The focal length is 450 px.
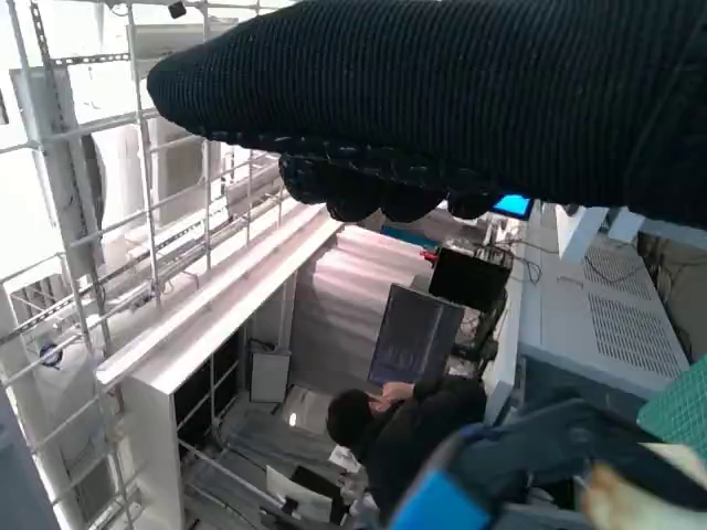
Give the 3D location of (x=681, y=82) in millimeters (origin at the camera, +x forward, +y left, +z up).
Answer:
(53, -40, 22)

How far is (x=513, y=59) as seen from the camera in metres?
0.06

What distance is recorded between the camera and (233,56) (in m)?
0.08

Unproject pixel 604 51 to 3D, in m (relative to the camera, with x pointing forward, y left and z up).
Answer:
(0.058, -0.033, 0.028)

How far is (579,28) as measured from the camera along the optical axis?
0.06m

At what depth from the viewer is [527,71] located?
0.06 meters

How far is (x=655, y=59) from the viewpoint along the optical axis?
0.180ft

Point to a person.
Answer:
[408,437]

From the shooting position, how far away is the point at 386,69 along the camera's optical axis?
0.07m

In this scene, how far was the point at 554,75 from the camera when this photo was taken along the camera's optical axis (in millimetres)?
61

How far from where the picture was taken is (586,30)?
5.9cm
